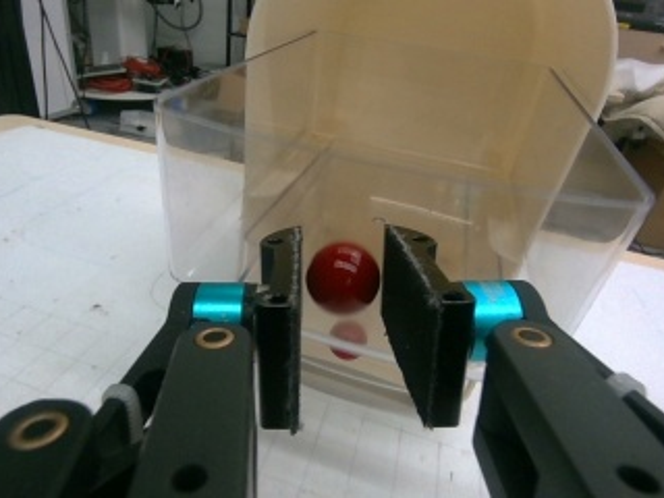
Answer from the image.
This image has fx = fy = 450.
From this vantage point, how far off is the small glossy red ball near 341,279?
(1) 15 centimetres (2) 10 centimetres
(2) 10 centimetres
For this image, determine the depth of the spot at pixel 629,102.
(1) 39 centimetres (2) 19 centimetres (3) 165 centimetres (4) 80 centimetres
(3) 165 centimetres
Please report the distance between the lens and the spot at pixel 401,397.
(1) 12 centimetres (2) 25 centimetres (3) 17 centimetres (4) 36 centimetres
(2) 25 centimetres
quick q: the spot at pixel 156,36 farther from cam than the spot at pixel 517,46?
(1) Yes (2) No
(1) Yes
